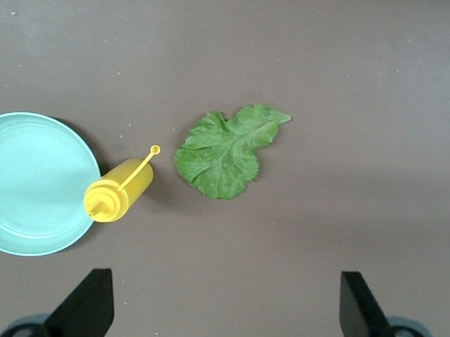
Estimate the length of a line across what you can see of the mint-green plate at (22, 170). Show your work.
Real size ≈ 19.5 cm
Edges: (11, 253), (34, 115)
Size in the image = √((34 - 11)² + (253 - 115)²) = 140 px
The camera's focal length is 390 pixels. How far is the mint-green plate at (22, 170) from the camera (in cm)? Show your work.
Distance from the camera = focal length × real size / size in the image = 390 × 19.5 / 140 = 54.3 cm
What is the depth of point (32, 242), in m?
0.54
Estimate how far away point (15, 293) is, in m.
0.56
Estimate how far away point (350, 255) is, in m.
0.59
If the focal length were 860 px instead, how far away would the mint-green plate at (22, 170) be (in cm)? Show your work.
Distance from the camera = focal length × real size / size in the image = 860 × 19.5 / 140 = 119.8 cm
